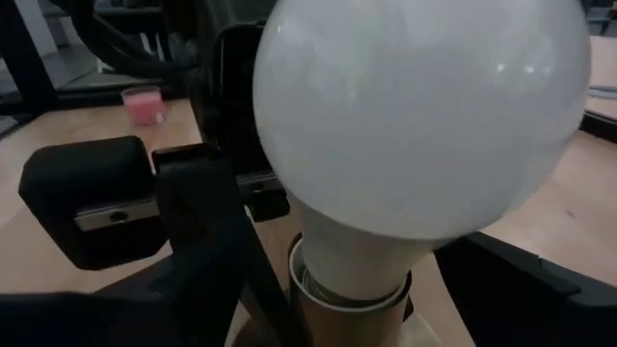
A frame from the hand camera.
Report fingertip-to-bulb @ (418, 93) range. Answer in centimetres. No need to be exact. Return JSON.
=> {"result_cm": 7}
